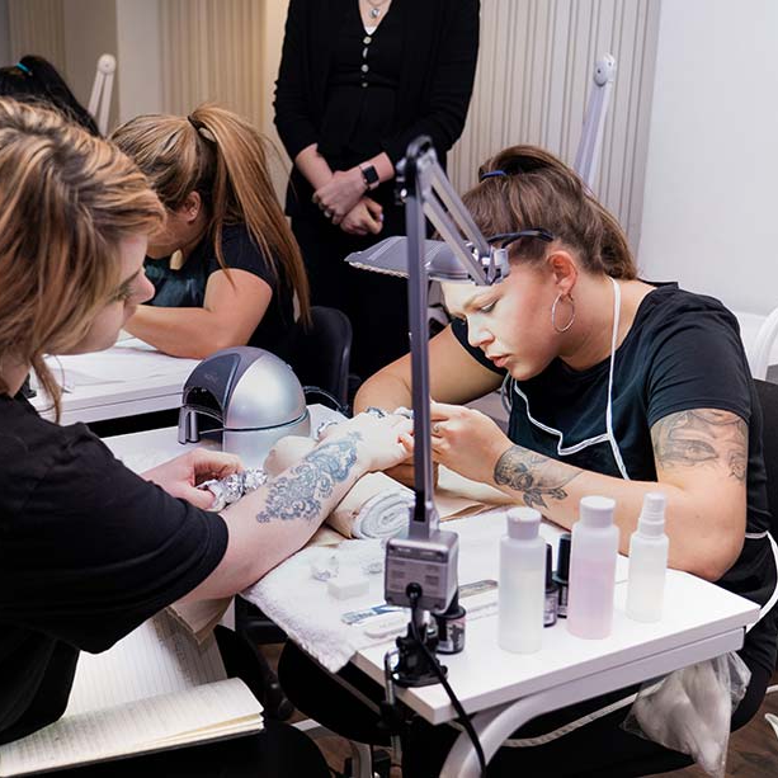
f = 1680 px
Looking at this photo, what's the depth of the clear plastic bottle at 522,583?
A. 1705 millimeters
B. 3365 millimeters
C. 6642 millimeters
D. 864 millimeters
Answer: A
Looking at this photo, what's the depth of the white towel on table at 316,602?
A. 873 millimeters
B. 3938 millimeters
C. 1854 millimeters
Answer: C
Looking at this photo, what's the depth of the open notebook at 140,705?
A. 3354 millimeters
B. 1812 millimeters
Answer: B
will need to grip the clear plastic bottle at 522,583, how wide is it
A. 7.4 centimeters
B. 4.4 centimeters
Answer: B
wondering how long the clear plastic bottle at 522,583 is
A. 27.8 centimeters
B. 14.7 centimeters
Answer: B
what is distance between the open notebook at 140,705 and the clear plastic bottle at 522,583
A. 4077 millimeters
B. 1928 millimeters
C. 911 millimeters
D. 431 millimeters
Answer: D
